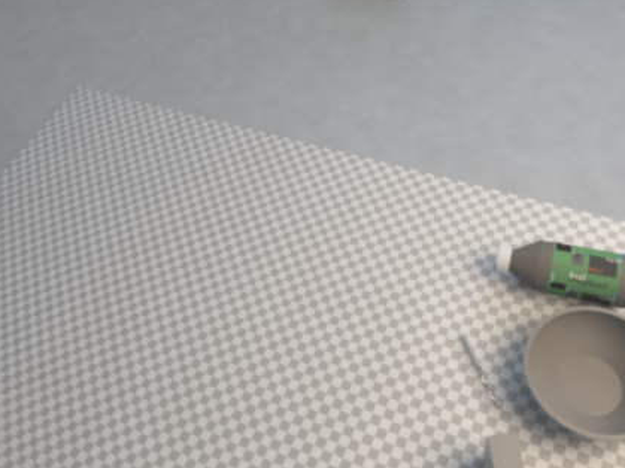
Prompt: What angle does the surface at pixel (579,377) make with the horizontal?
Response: 0 deg

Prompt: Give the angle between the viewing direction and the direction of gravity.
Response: 35 deg

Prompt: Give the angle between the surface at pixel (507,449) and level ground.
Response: 0 deg

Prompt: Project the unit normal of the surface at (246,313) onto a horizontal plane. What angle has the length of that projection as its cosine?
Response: 90 deg

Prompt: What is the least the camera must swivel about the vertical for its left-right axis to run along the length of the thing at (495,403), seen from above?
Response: 73 deg

